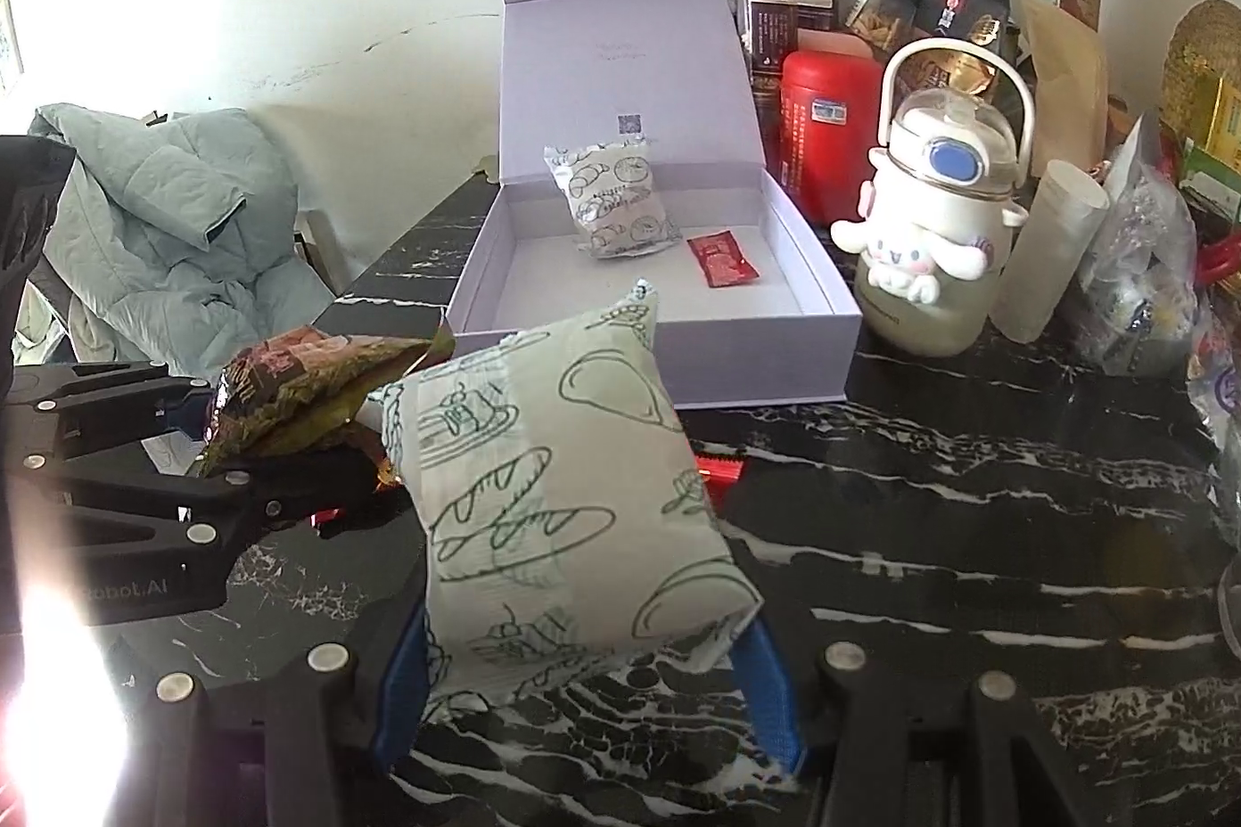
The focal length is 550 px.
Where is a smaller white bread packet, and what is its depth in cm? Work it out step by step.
Position in the image: (541, 455)
Opposite edges: (428, 560), (696, 467)
Size in pixels = √((696 − 428)² + (560 − 467)²) = 284 px
Physical size ≈ 5.1 cm
Depth = focal length × physical size ÷ size in pixels = 550 × 5.1 ÷ 284 = 9.9 cm
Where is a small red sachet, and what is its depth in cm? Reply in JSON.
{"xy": [724, 266], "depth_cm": 39.0}
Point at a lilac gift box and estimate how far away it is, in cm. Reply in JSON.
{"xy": [620, 41], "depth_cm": 42.8}
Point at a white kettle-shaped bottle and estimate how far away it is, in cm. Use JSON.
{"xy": [942, 214], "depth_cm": 23.6}
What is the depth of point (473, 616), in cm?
8.7
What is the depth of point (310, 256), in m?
0.961
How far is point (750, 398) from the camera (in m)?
0.296
